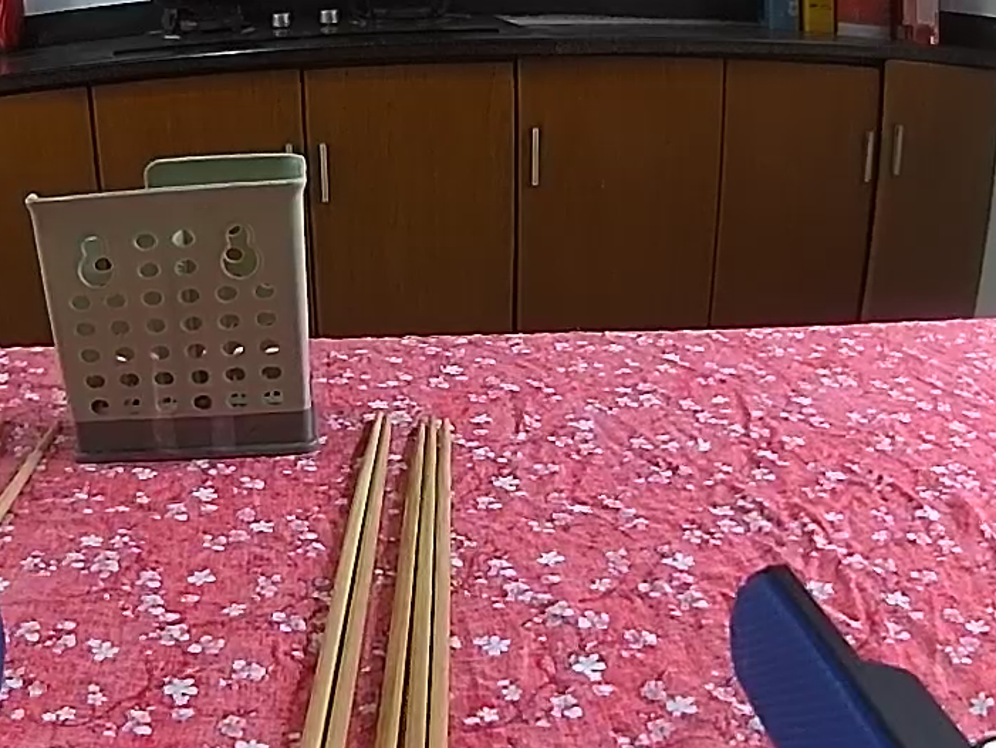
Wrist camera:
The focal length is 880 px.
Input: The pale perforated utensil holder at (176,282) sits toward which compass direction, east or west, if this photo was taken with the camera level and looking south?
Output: east
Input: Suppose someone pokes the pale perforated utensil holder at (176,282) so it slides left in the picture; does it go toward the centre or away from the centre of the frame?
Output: away from the centre
